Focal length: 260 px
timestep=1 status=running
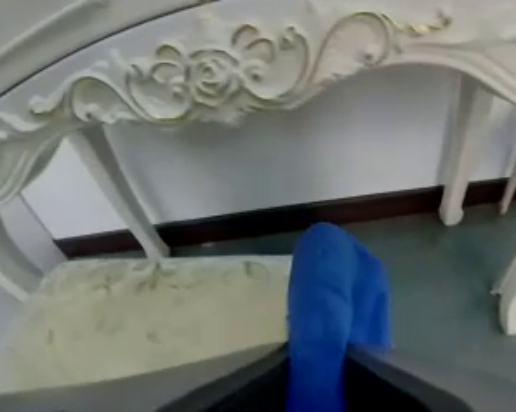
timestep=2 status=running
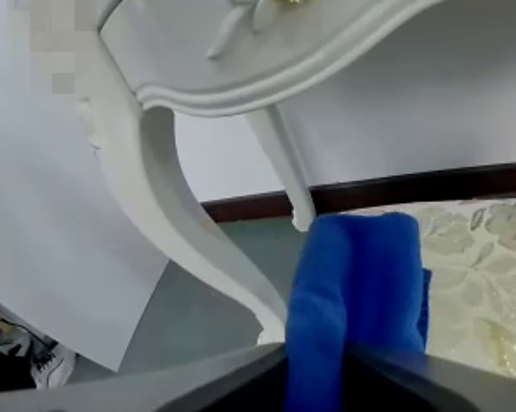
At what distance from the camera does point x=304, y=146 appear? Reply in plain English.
That's 27.0 inches.

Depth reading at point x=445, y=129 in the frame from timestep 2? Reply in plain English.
Point x=445, y=129 in the frame from timestep 2 sits about 20.6 inches away.

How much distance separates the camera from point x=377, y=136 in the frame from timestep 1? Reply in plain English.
Roughly 24.8 inches from the viewpoint.

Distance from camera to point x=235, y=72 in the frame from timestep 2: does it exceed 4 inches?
yep

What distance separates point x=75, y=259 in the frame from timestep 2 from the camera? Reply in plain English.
Depth: 26.9 inches.

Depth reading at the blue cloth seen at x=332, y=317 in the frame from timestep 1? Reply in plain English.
It's about 3.8 inches away.

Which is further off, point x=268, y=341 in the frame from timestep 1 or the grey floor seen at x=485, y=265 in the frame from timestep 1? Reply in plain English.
The grey floor seen at x=485, y=265 in the frame from timestep 1, it's more distant.

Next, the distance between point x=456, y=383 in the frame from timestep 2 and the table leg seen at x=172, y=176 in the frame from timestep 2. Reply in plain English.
Close to 11.0 inches.

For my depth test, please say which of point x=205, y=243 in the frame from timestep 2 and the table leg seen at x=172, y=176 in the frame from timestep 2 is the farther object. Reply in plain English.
Point x=205, y=243 in the frame from timestep 2 is the more distant one.

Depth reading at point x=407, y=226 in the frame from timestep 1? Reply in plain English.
Around 28.4 inches.

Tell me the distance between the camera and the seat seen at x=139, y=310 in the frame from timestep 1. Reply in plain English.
Approximately 7.7 inches.

